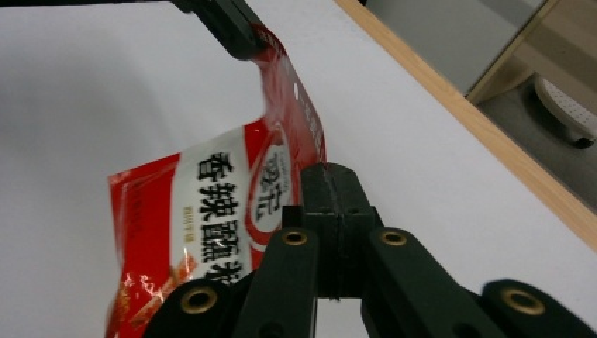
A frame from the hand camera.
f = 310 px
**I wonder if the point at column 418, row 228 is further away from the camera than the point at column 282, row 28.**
no

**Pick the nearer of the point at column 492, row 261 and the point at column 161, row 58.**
point at column 492, row 261

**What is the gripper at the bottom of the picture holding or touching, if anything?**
It is gripping the edge of a red and white plastic packet with Chinese writing on it.

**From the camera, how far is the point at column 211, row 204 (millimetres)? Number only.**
209

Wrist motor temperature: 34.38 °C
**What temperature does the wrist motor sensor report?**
34.38 °C

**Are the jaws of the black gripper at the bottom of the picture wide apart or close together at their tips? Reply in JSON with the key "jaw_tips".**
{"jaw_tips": "close together"}

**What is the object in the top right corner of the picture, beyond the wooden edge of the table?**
It is a pale, rounded object with a dotted surface, partly cut off by the edge of the picture.

